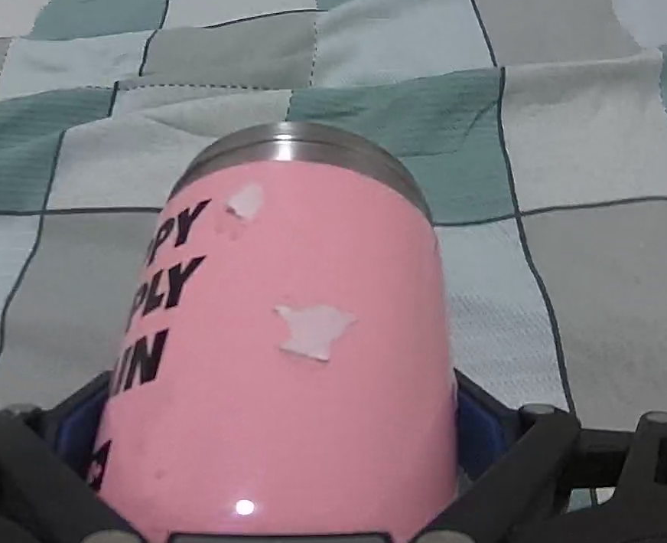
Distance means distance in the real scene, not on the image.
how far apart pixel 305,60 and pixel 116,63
10.7 centimetres
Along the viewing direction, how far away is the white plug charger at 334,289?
White plug charger not found
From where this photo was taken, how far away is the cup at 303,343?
9.4 centimetres
